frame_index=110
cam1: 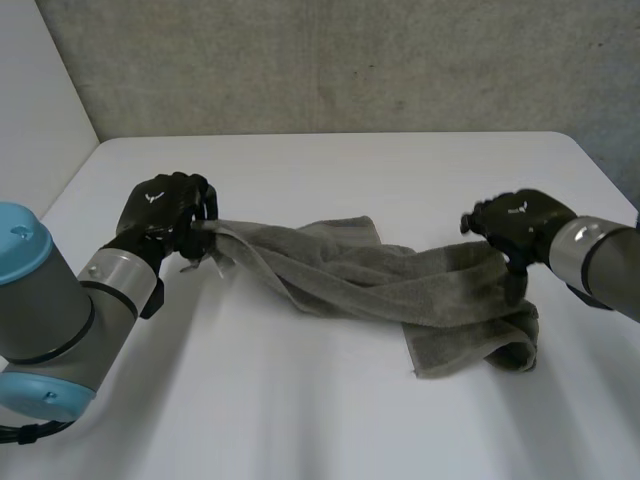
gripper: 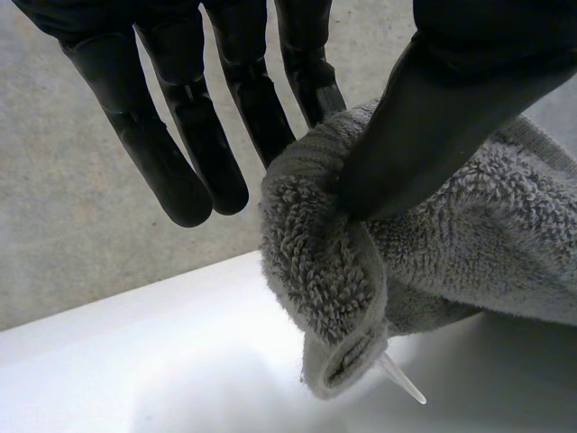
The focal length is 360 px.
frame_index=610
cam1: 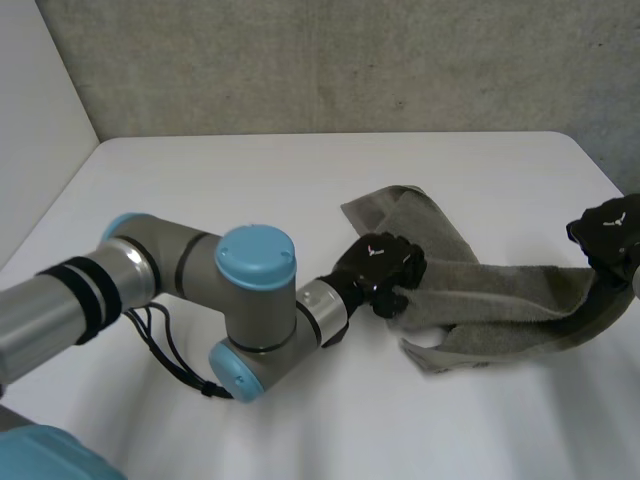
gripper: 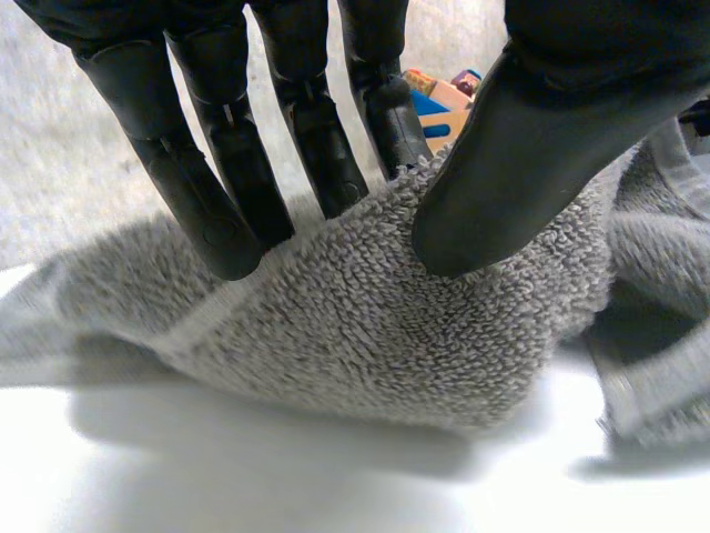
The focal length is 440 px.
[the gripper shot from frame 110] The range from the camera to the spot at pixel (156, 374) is 33.1 cm.
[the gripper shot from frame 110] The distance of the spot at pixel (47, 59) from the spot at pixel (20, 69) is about 4.0 cm.
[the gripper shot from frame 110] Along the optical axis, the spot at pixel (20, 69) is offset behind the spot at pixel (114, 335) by 7.9 cm.
